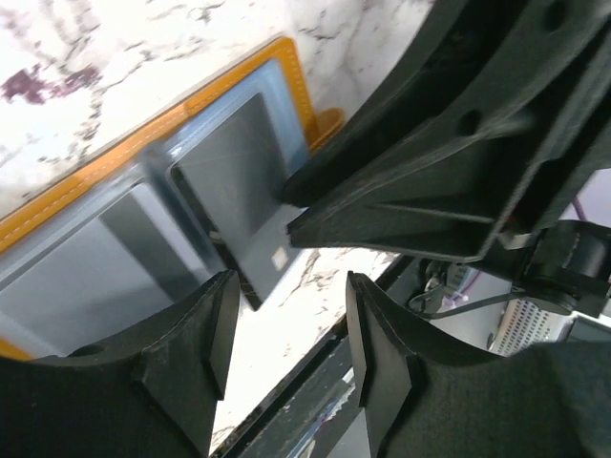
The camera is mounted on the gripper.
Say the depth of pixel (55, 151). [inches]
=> 4.4 in
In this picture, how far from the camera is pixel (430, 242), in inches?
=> 6.2 in
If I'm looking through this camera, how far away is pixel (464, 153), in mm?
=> 130 mm
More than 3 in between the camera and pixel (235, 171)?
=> Yep
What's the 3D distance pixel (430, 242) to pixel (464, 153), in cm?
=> 4.3 cm
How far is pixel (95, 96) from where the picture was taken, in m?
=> 0.115 m
